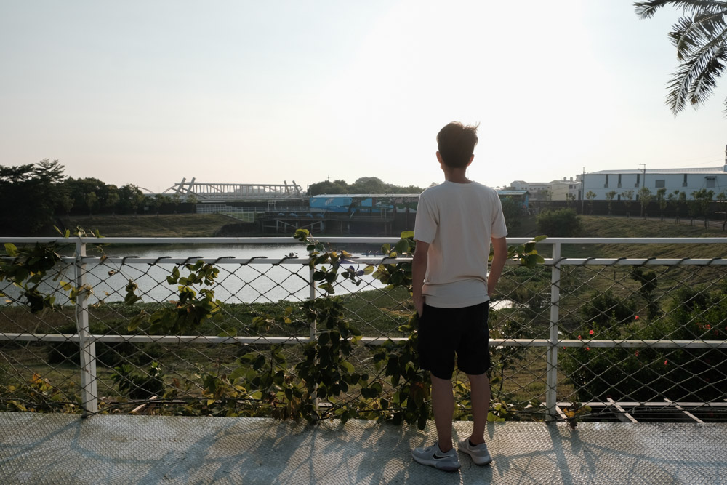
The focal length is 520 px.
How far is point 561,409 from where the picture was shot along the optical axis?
8.76ft

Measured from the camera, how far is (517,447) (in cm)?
218

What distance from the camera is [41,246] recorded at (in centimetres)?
248

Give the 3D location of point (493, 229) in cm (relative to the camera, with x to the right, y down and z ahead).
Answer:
(50, -5, 200)

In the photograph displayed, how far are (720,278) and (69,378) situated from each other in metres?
3.83

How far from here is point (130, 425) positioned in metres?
2.39

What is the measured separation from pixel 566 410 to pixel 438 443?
2.61 ft

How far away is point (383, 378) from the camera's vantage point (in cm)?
268

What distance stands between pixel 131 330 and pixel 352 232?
2258cm

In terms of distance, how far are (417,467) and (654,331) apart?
337 cm

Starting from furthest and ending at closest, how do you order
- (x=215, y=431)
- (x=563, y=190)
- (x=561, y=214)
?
(x=563, y=190)
(x=561, y=214)
(x=215, y=431)

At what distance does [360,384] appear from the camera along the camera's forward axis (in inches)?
95.9

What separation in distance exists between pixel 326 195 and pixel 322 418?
3921 centimetres

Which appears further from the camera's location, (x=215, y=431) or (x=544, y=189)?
(x=544, y=189)

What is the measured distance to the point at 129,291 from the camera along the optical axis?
2.54 metres

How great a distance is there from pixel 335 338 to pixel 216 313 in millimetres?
612

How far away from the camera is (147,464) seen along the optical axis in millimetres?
2049

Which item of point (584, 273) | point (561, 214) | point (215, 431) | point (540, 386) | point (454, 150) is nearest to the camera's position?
point (454, 150)

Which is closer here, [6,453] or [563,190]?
[6,453]

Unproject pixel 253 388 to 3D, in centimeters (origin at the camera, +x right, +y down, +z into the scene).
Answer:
(-52, 69, 247)

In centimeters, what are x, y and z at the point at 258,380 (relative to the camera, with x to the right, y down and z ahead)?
(-49, 64, 244)

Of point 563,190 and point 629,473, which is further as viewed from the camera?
point 563,190

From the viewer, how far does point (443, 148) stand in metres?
1.91
